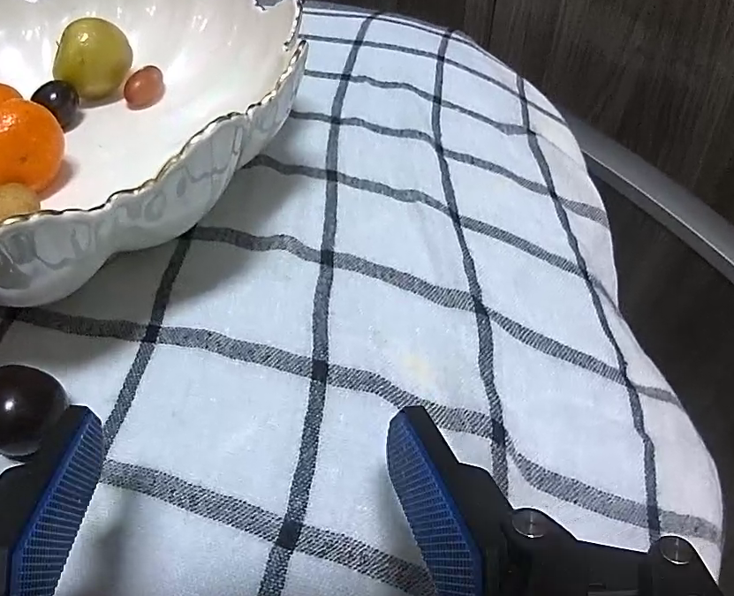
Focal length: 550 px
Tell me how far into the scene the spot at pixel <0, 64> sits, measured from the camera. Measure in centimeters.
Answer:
~26.7 centimeters.
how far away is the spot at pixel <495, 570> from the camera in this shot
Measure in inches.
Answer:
~3.0 inches.
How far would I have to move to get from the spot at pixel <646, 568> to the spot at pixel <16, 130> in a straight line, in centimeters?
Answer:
~25.3 centimeters.
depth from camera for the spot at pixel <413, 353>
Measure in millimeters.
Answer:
~179 millimeters.
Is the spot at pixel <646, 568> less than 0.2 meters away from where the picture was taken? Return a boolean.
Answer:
True
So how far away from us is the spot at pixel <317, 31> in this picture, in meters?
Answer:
~0.361 meters.
